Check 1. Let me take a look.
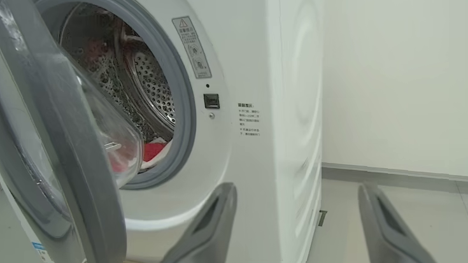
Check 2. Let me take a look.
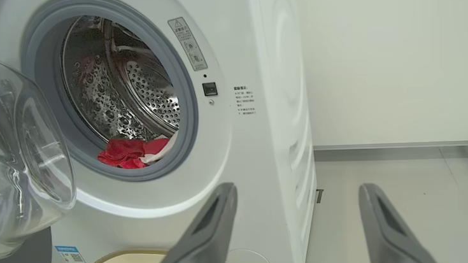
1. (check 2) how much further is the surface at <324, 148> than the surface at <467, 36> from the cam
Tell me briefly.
0.258 m, approximately.
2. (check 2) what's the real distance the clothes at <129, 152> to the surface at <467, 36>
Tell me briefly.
Approximately 0.934 m.
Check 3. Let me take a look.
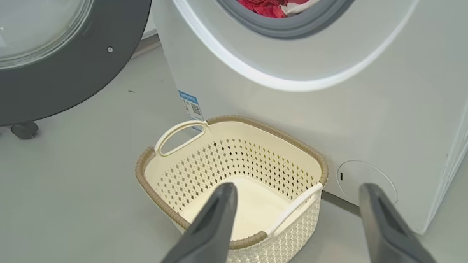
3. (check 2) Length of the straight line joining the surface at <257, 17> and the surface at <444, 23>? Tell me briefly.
Approximately 0.694 m.
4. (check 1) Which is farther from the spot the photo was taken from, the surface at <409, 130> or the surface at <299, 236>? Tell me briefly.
The farther one is the surface at <409, 130>.
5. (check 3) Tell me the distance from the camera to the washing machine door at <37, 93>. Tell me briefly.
Roughly 0.498 m.
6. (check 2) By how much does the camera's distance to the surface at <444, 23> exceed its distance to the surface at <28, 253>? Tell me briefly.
It's 0.394 m deeper.
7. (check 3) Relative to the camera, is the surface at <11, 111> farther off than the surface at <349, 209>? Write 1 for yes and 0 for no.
0
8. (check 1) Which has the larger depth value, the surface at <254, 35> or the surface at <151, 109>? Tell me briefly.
It would be the surface at <151, 109>.
